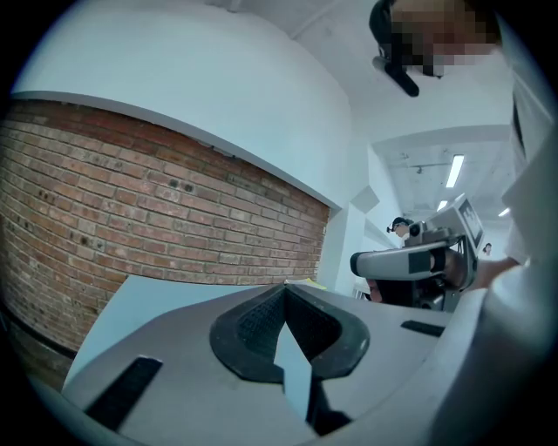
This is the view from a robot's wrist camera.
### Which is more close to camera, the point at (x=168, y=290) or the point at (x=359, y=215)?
The point at (x=168, y=290)

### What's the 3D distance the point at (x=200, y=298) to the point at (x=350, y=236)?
1117 mm

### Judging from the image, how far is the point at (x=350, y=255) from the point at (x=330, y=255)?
187 mm

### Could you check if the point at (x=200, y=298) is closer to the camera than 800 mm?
Yes

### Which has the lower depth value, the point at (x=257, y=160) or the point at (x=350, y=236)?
The point at (x=257, y=160)

